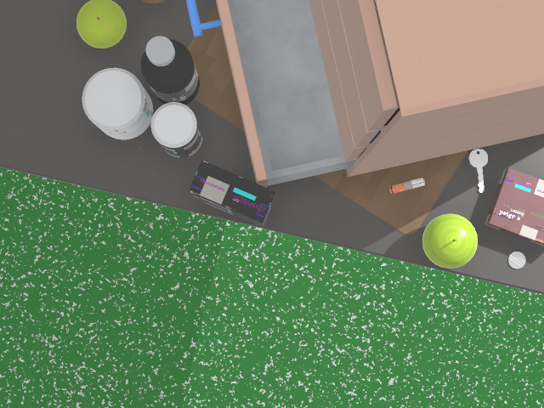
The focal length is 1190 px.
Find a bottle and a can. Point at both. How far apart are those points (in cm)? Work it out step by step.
Bottle: at (170, 70), depth ≈ 131.9 cm
Can: at (177, 129), depth ≈ 136.2 cm
Difference across the image ≈ 6.3 cm
Depth difference = 136.2 − 131.9 = 4.3 cm
Straight-line distance = √(difference across the image² + depth difference²) = √(6.3² + 4.3²) = 7.6 cm
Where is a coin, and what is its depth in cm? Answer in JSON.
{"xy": [517, 260], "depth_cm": 148.8}
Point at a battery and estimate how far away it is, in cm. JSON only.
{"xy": [406, 185], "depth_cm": 148.3}
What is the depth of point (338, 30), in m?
1.10
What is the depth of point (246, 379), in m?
2.40
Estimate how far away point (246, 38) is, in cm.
149.3
